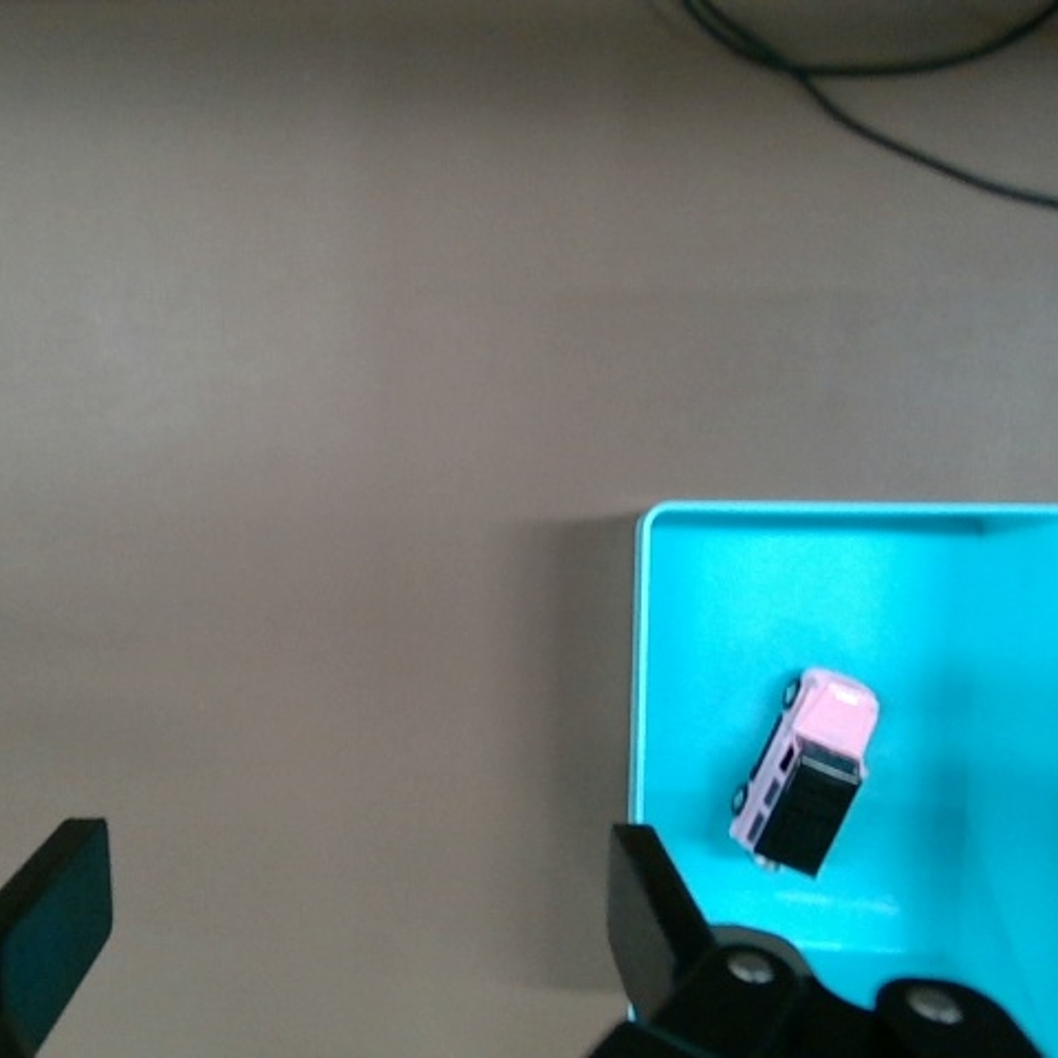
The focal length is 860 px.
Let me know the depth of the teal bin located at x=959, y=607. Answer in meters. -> From the viewpoint of this photo, the teal bin located at x=959, y=607 is 0.553m away.
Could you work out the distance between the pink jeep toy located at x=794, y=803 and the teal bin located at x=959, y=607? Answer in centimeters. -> The pink jeep toy located at x=794, y=803 and the teal bin located at x=959, y=607 are 17.3cm apart.
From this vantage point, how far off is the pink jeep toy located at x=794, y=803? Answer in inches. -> The camera sees the pink jeep toy located at x=794, y=803 at a depth of 20.5in.
